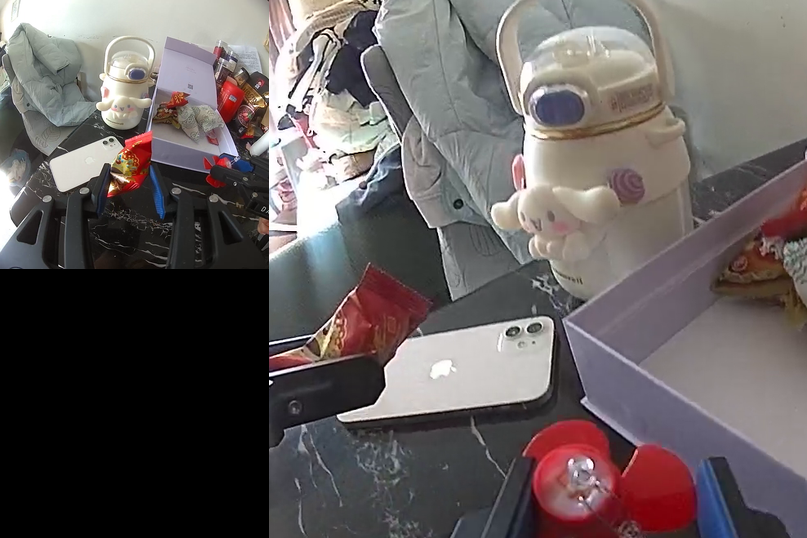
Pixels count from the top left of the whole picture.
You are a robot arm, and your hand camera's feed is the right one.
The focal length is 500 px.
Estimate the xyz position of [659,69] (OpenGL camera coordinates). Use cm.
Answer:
(6.1, 10.8, -24.9)

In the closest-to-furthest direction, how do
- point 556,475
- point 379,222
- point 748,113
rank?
point 556,475
point 748,113
point 379,222

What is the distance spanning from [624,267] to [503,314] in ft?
0.33

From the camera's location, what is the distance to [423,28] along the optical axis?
77.1cm

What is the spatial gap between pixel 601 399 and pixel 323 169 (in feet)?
7.45

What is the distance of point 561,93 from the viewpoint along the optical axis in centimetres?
23.8

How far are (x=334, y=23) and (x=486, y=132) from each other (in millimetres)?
1973

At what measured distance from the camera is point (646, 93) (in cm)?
25.0

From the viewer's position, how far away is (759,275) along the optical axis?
25.8 centimetres

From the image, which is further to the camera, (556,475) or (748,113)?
(748,113)

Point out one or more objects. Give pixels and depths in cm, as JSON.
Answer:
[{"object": "small red fan toy", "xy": [607, 509], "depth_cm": 9.5}]

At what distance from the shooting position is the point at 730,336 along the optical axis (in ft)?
0.88

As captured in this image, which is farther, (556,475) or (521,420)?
(521,420)

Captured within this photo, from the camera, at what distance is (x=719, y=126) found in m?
0.85

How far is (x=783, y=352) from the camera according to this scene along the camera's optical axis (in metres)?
0.25

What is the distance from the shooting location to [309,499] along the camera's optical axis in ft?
0.85

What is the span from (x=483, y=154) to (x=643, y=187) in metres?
0.55

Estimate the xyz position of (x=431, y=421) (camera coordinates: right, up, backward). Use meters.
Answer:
(-0.065, -0.088, -0.284)
